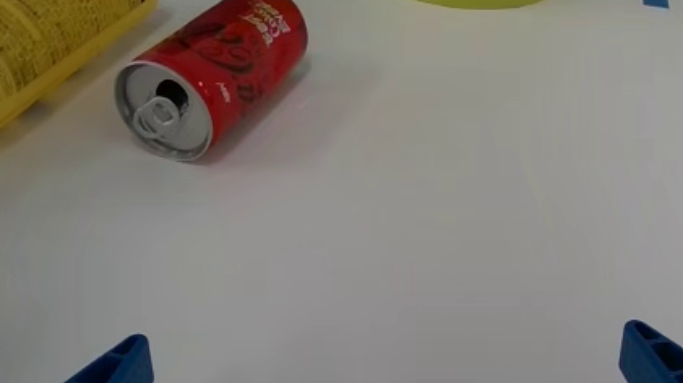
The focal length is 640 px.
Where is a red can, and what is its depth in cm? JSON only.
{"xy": [213, 70], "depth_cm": 29.0}
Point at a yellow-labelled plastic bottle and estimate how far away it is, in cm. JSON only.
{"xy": [62, 30], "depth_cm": 32.7}
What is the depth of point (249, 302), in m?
0.241
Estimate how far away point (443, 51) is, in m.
0.411
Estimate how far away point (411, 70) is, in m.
0.387
